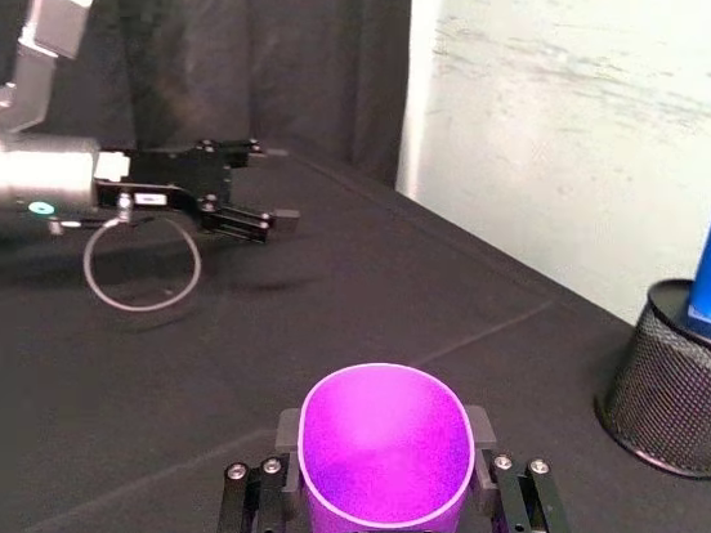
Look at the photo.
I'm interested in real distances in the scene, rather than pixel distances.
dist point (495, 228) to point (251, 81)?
Around 50.3 centimetres.

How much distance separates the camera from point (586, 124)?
The depth is 74.9 centimetres.

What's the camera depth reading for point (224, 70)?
79.9 centimetres.

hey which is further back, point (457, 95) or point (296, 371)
Point (457, 95) is further.

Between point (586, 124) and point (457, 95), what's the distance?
My estimate is 28.0 centimetres.

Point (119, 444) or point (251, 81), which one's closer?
Pretty sure it's point (119, 444).

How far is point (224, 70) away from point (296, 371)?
Somewhere around 59.9 centimetres.

